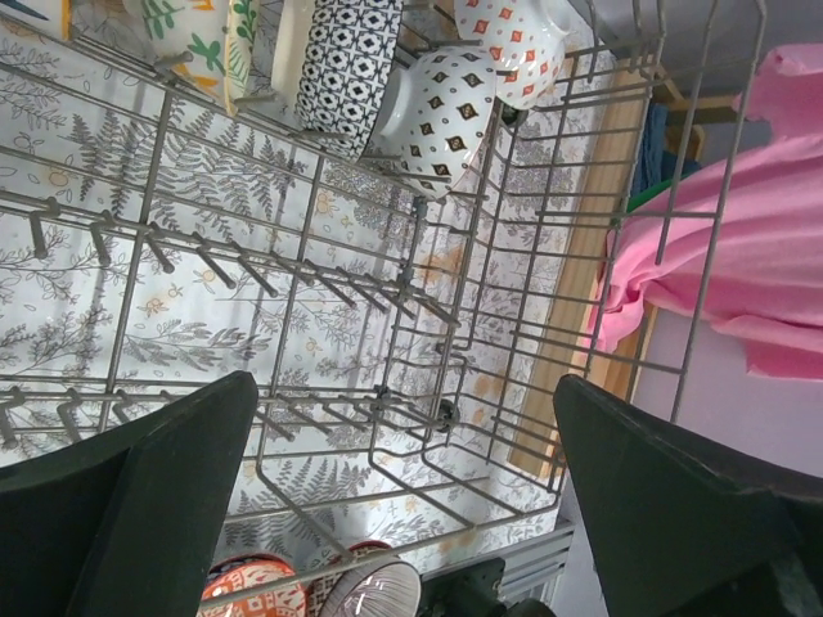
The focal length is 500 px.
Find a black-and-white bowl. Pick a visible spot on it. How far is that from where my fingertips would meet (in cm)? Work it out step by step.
Where the fingertips would meet: at (397, 379), depth ≈ 14.9 cm
Black-and-white bowl: at (352, 37), depth ≈ 26.4 cm
Forward = object depth − fingertip depth = 26.4 − 14.9 = 11.5 cm
Right of the fingertips ≈ -2.6 cm
Down from the fingertips ≈ -16.7 cm
Distance = √(forward² + right² + down²) = √(11.5² + (-2.6)² + (-16.7)²) = 20.4 cm
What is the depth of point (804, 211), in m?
0.528
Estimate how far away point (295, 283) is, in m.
0.411
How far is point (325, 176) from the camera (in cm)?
41.2
